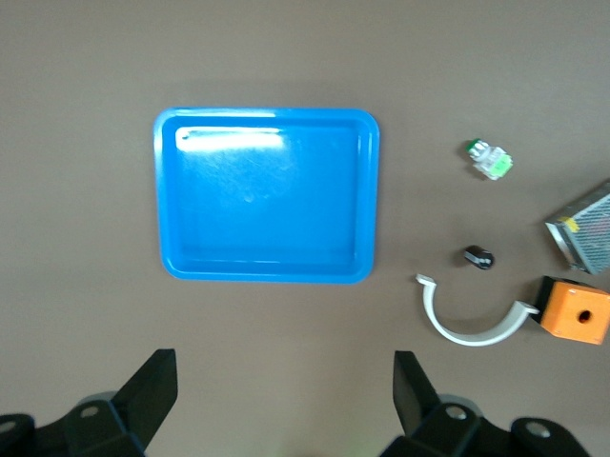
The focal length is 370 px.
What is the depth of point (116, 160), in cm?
58.1
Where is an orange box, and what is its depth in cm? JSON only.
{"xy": [575, 308], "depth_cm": 54.1}
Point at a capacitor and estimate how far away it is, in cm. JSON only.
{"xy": [479, 257], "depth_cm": 55.3}
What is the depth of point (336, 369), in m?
0.644
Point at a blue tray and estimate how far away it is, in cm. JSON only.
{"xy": [366, 205], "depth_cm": 56.1}
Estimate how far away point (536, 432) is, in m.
0.094
